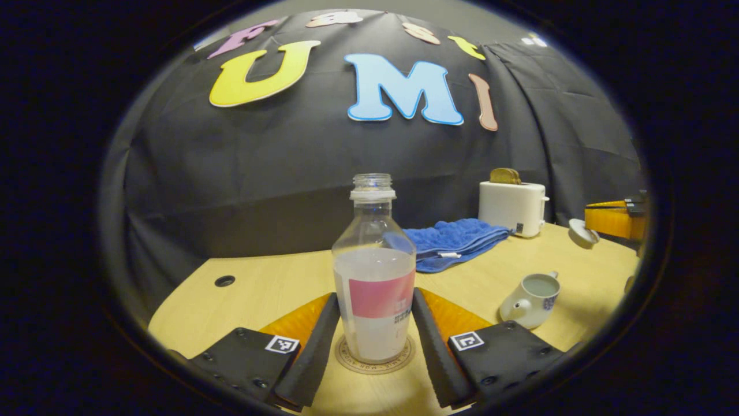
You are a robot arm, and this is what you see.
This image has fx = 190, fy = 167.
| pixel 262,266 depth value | 0.389 m |
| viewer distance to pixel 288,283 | 0.318 m |
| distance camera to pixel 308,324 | 0.084 m |
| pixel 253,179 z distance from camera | 0.386 m |
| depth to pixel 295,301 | 0.264 m |
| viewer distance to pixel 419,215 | 0.520 m |
